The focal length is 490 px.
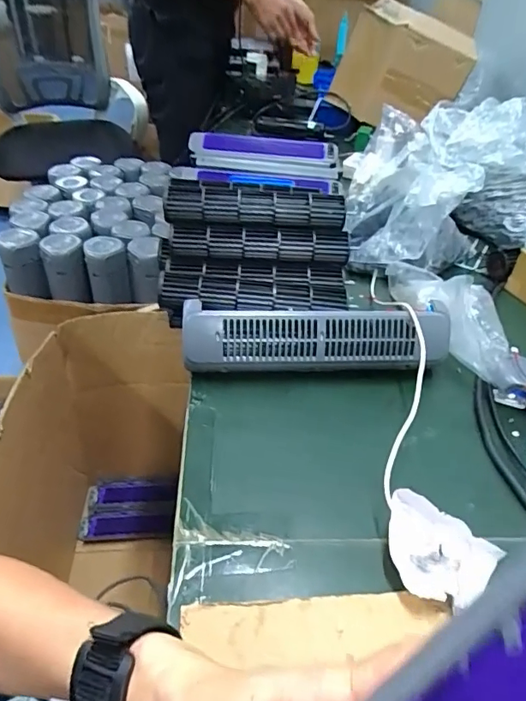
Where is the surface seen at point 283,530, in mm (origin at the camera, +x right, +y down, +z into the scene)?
(18, 156, 427)

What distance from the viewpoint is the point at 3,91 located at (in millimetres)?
1512

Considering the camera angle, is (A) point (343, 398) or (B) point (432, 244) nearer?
(A) point (343, 398)

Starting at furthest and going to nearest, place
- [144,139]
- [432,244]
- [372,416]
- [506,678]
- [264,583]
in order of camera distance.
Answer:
[144,139] → [432,244] → [372,416] → [264,583] → [506,678]

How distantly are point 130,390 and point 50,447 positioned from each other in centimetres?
20.8

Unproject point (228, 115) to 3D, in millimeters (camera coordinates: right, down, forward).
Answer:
(-81, -551, 1150)

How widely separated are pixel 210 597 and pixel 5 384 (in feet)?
2.885

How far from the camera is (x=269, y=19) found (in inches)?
41.74

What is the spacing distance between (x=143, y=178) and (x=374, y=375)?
2.689 ft

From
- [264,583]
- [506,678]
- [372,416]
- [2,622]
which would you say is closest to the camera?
[506,678]

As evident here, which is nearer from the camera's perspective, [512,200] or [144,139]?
[512,200]

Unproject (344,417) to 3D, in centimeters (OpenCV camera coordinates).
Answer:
(8.8, 7.2, 52.7)

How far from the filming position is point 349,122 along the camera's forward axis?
1.089 meters

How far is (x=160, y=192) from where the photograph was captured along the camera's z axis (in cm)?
107.3

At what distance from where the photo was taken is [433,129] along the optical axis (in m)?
0.791

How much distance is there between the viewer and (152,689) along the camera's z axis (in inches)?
8.63

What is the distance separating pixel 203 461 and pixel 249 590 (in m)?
0.132

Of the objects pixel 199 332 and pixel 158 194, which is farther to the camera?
pixel 158 194

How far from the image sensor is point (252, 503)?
44.5 cm

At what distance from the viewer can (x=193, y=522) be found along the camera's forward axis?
42.2cm

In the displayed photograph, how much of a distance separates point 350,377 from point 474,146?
0.424 meters

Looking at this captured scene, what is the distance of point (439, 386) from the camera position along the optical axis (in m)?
0.565

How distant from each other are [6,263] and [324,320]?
0.694 m
